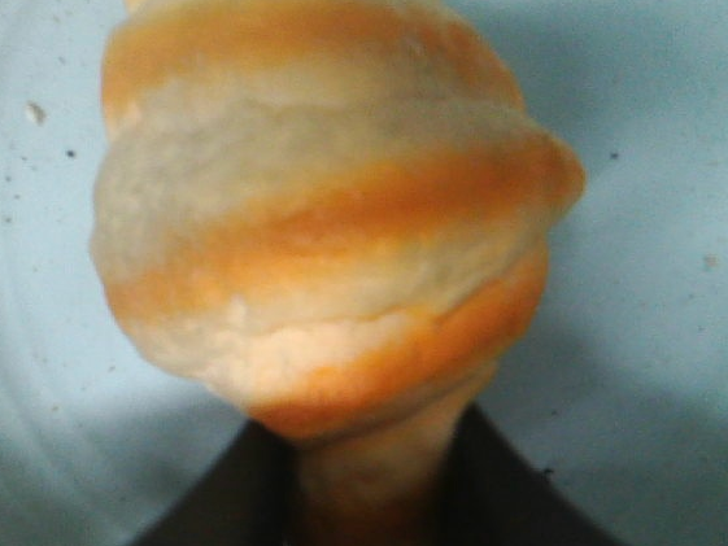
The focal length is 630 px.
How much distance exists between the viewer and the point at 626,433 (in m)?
0.136

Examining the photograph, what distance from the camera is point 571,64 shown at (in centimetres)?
14.5

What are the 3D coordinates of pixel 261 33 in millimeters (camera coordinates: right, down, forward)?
(-14, -32, 85)

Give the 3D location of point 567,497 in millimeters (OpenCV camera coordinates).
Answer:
(42, 47, 133)

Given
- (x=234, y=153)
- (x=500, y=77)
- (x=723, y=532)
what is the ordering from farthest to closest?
(x=723, y=532)
(x=500, y=77)
(x=234, y=153)

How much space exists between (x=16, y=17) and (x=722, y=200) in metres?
0.162

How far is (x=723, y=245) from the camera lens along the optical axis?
137 millimetres

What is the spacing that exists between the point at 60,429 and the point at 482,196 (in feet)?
0.333

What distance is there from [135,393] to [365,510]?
64mm

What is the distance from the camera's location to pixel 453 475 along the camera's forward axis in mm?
94

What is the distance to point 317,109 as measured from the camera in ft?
0.274

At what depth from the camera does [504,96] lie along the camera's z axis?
0.338 feet

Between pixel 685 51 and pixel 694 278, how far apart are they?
51 mm

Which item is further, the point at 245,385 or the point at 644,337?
the point at 644,337

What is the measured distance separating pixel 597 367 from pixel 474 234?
0.070 meters

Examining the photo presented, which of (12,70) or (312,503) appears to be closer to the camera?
(312,503)

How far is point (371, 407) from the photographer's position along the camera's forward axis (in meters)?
0.085

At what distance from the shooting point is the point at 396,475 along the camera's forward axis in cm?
9.5

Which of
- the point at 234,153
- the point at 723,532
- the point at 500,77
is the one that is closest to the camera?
the point at 234,153

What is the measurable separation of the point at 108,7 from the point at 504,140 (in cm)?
10.5

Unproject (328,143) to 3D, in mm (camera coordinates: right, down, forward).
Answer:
(-4, -16, 81)

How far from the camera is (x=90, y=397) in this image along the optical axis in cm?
13.6

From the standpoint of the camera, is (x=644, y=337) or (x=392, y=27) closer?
(x=392, y=27)
